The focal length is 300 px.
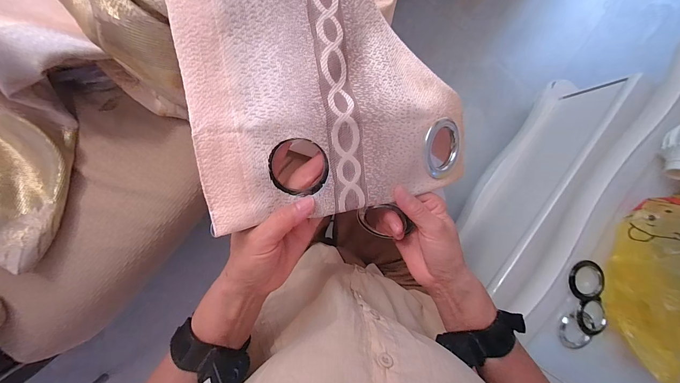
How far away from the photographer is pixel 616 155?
520mm

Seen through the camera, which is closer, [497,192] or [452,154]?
[452,154]

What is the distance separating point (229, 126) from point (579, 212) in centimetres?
58.7

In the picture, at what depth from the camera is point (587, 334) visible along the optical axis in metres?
0.49

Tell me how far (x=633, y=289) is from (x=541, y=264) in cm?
12.0

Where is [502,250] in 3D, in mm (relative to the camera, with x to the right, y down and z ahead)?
(356, 129, 659)

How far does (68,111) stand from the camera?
1.373 ft

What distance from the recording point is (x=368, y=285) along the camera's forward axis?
0.37 meters

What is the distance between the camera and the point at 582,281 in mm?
498

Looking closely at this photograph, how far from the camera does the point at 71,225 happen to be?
0.42 metres

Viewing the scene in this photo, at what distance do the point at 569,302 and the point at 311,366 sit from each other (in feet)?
1.57

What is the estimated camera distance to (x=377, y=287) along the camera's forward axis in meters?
0.38

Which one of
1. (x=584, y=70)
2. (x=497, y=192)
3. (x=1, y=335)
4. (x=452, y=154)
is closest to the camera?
(x=452, y=154)

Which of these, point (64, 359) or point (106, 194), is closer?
point (106, 194)

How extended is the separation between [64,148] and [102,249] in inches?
5.75

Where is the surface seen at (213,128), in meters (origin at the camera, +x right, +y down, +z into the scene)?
(-0.095, -0.048, 0.227)

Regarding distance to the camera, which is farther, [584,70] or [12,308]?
[584,70]

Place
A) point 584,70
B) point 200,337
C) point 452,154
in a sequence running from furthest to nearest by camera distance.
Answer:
point 584,70 > point 452,154 > point 200,337

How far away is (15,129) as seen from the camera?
0.38 meters

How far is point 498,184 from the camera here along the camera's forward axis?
795 mm

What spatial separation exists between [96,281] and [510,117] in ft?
3.37

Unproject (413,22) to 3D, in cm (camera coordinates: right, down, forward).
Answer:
(22.2, -50.9, 90.7)

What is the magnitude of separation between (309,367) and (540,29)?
1.19m
